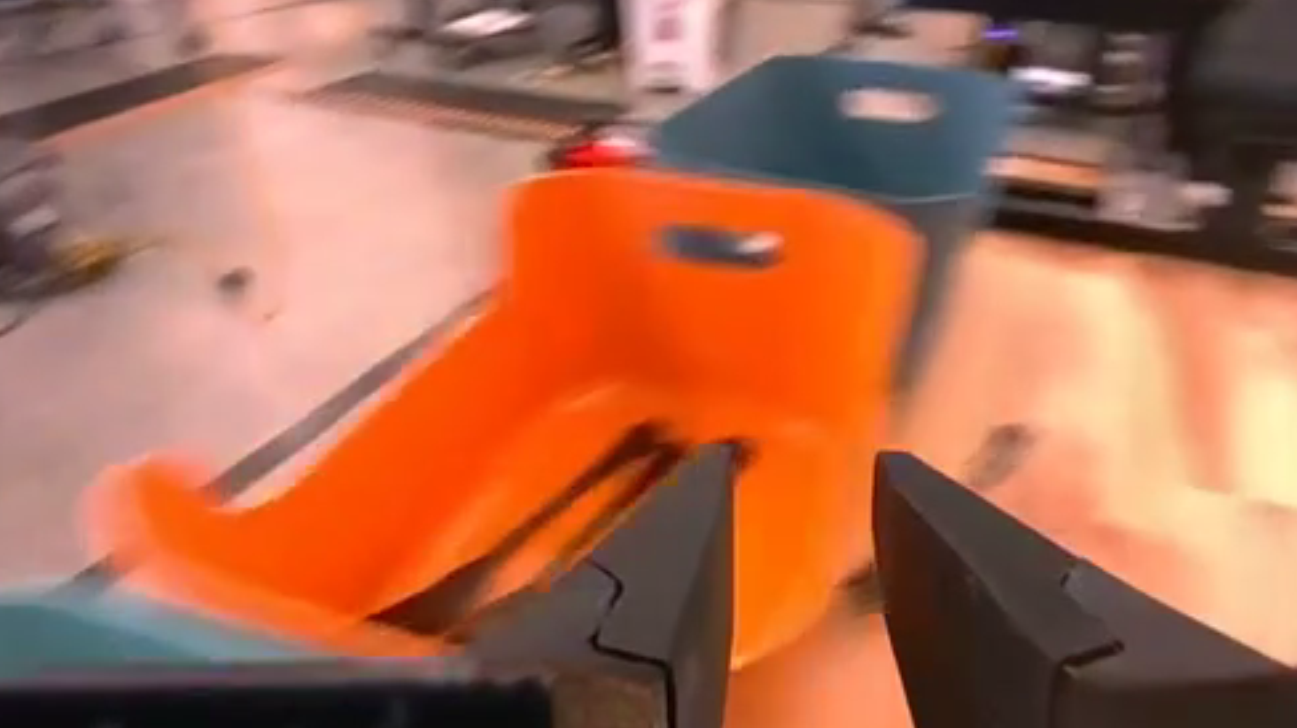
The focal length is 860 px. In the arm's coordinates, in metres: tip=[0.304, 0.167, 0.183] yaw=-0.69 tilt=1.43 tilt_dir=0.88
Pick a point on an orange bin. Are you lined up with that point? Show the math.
Orange bin: pixel (700, 309)
Going straight down, the gripper lands: below the image
Error right in the image ≈ -0.024 m
Error up in the image ≈ 0.296 m
Image right, in the arm's axes = (cos(yaw), sin(yaw)) = (cos(-0.69), sin(-0.69)) = (0.771, -0.637)
Image up, in the arm's axes = (-sin(yaw), cos(yaw)) = (0.637, 0.771)
Move = error right × image right + error up × image up = -0.024 × (0.771, -0.637) + 0.296 × (0.637, 0.771) = (0.170, 0.244) m
New position = tip + move = (0.304, 0.167) + (0.170, 0.244) = (0.474, 0.411) m
Length of the move = √(0.170² + 0.244²) = 0.297 m
Lined up (within 0.02 m)? 0.297 ≥ 0.02, so no
